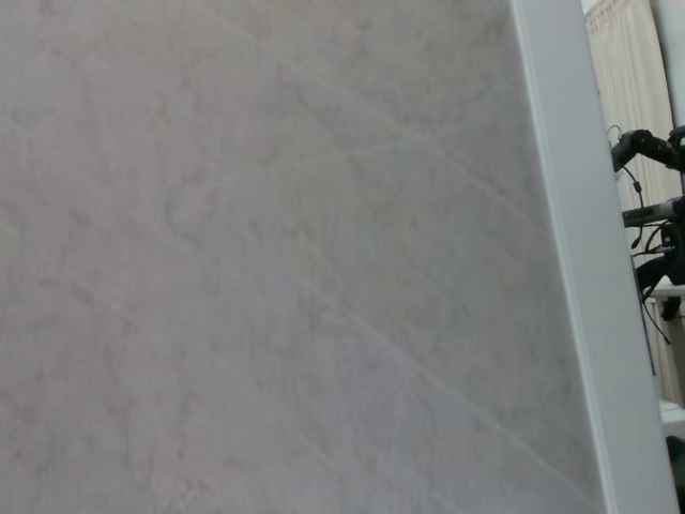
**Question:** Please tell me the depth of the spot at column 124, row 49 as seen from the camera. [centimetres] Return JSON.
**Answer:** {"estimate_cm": 50.6}

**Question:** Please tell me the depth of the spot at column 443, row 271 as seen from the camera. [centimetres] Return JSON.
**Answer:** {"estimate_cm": 51.7}

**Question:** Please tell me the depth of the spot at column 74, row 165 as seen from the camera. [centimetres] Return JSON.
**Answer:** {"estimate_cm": 49.6}

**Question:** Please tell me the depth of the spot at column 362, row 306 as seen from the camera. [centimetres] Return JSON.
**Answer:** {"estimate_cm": 50.8}

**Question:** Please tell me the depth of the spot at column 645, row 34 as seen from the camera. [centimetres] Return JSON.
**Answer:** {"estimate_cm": 268.5}

